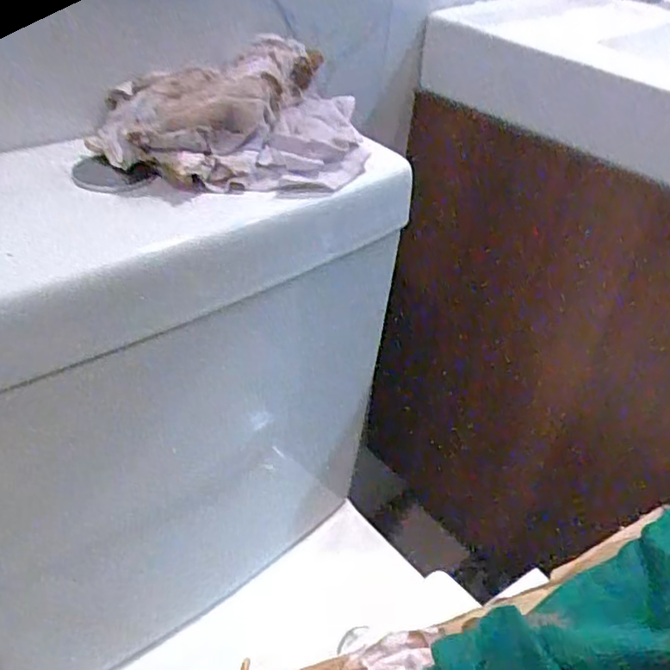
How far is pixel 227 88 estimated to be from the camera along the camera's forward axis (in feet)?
1.249

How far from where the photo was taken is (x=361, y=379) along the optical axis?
585 mm

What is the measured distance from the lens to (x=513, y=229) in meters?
0.541

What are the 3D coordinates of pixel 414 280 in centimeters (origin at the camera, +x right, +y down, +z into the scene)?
(6.6, -4.5, 53.1)

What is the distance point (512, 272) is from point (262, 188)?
0.263m

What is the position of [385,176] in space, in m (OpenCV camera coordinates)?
(0.035, -0.109, 0.441)

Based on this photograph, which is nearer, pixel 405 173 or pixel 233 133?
pixel 233 133

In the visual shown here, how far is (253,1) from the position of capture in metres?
0.458

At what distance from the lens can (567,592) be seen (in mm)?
301

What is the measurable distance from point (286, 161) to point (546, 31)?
41.6cm

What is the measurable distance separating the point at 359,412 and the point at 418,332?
0.101 meters

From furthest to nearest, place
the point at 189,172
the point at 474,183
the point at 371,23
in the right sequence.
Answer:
1. the point at 371,23
2. the point at 474,183
3. the point at 189,172

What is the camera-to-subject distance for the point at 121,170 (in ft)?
1.220

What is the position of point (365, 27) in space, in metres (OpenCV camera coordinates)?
(0.027, -0.275, 0.573)

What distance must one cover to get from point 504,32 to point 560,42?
91 mm

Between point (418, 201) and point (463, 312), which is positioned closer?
point (418, 201)

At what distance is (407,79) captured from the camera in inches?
28.86

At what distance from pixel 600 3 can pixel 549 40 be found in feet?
0.227

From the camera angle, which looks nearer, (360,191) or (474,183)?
(360,191)

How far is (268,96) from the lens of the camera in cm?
39.8

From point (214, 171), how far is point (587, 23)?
519 millimetres

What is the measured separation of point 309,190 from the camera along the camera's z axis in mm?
400

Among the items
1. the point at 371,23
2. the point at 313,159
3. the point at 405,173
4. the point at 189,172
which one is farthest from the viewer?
the point at 371,23
